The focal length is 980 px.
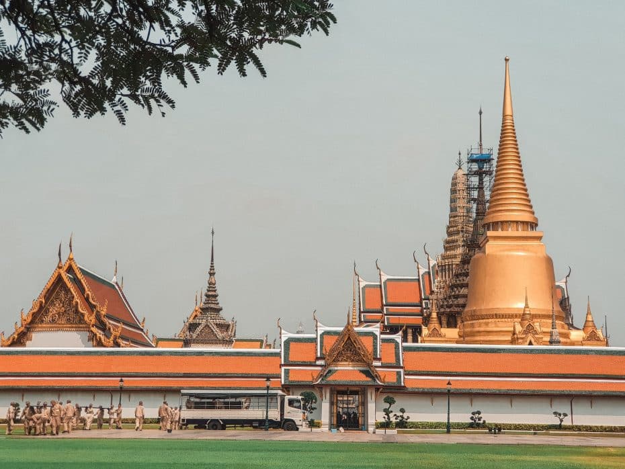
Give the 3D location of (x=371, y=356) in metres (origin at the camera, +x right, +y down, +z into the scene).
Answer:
(2.37, 4.85, 38.84)

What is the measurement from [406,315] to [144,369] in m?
23.2

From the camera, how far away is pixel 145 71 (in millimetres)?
5359

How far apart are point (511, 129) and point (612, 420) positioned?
2140 centimetres

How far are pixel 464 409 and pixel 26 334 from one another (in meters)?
21.2

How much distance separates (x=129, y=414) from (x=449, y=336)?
20.5m

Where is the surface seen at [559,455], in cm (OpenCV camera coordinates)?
(559, 501, 2211)

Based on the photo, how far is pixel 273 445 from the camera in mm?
23656

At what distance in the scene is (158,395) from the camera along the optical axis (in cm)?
4247

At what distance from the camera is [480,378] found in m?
41.8

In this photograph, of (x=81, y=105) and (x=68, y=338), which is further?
(x=68, y=338)

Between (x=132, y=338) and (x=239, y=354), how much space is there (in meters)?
10.7

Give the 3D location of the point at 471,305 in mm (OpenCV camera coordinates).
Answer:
(9061, 4042, 55688)

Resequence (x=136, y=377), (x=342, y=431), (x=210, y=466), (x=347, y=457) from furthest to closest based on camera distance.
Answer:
(x=136, y=377)
(x=342, y=431)
(x=347, y=457)
(x=210, y=466)

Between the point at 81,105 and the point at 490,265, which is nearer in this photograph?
the point at 81,105

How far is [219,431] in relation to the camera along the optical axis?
1219 inches

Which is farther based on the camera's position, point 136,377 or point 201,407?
point 136,377

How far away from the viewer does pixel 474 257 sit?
189ft

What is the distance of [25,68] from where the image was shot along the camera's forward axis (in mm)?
5387

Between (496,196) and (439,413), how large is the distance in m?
18.6

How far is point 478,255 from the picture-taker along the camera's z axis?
56.8 meters

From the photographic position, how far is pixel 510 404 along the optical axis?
41.2 meters

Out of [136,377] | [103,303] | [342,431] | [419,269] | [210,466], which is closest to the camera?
[210,466]
